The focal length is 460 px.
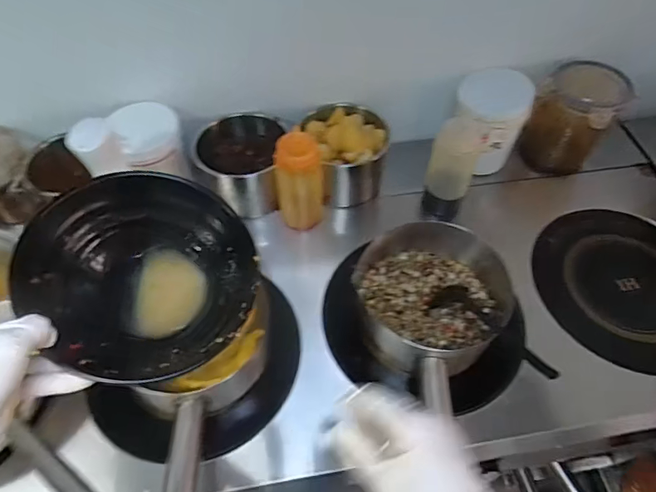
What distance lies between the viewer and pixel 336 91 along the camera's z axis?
3.112 ft

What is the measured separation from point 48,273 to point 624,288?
2.476ft

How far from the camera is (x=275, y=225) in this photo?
2.736ft

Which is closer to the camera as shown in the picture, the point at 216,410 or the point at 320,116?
the point at 216,410

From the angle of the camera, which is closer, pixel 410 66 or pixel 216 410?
pixel 216 410

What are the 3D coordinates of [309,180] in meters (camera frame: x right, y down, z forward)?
(-0.028, -0.097, 0.688)

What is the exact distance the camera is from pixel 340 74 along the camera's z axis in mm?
939

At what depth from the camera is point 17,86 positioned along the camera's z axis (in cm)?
111.5

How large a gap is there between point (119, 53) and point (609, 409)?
4.358 ft

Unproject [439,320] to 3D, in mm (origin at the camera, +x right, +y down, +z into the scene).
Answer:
(158, 105, 653)

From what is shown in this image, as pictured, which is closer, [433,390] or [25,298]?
[25,298]

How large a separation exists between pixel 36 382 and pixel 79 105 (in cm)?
106.8

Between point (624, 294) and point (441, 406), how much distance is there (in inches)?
15.06

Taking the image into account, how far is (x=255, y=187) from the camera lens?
0.76 m

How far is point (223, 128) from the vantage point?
75.1cm

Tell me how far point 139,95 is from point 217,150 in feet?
2.06

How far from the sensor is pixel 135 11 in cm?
113.5

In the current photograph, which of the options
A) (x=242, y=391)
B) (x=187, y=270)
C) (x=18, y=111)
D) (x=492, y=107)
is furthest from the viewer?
(x=18, y=111)

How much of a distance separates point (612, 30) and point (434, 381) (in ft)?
4.52

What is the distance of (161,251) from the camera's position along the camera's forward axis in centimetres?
45.8

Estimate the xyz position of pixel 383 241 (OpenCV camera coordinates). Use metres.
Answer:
(0.077, -0.006, 0.645)

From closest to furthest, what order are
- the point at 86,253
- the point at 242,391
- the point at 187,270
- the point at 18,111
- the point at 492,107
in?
the point at 86,253
the point at 187,270
the point at 242,391
the point at 492,107
the point at 18,111

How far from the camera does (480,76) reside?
0.82 meters
